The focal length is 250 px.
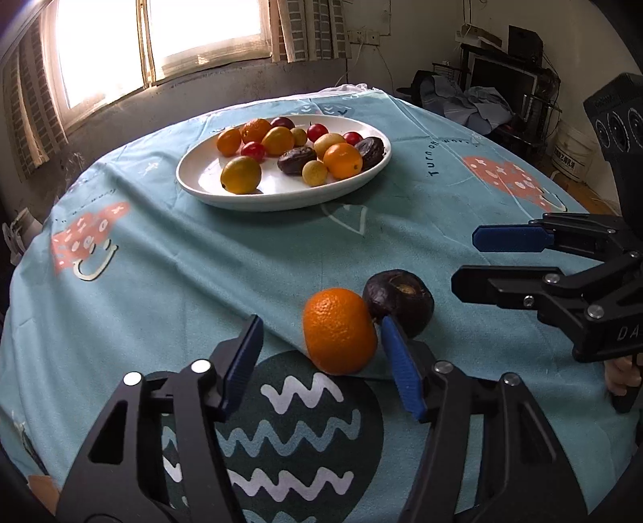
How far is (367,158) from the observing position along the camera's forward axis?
0.243 metres

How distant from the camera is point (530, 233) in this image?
118mm

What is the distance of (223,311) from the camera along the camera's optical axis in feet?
0.502

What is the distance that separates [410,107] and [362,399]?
57.6cm

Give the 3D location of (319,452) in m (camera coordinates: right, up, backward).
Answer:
(-0.001, -0.098, -0.094)

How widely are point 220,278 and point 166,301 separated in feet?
0.155

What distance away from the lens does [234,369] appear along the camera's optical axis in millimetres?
75

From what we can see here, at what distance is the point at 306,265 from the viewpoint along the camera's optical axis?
178 millimetres

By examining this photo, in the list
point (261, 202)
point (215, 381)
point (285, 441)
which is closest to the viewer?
point (215, 381)

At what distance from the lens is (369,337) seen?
11.0 cm

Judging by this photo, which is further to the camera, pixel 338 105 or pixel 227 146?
pixel 338 105

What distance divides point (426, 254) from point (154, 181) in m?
0.350

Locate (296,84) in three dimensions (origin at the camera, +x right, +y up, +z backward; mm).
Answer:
(-118, 798, -954)

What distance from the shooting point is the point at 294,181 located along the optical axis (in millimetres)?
253

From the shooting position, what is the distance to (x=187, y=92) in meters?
0.771

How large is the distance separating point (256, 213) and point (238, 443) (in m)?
0.186

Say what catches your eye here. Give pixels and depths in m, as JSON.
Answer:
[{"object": "tabletop", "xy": [169, 282], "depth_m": 0.169}, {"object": "orange", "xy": [340, 330], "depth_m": 0.107}]

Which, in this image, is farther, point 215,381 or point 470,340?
point 470,340
